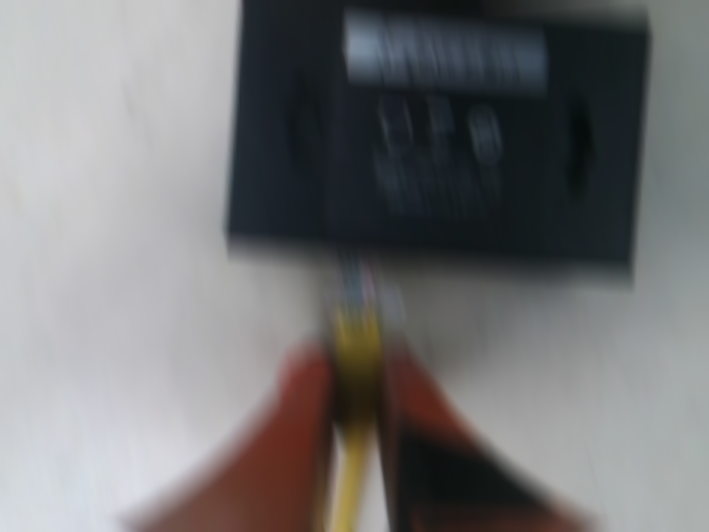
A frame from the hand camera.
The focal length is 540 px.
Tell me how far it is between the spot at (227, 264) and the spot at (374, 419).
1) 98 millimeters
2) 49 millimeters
2
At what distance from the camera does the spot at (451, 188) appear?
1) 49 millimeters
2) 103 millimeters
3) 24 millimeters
2
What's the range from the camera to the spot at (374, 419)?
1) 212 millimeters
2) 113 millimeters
2
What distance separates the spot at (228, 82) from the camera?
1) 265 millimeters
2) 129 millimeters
2
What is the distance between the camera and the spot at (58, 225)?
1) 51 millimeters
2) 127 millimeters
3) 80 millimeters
2
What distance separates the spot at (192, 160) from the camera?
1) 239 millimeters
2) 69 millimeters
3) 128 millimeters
3
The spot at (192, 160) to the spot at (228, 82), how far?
20 millimeters
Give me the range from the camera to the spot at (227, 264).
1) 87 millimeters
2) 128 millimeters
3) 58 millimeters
2
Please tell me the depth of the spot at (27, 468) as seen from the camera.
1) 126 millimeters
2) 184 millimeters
1
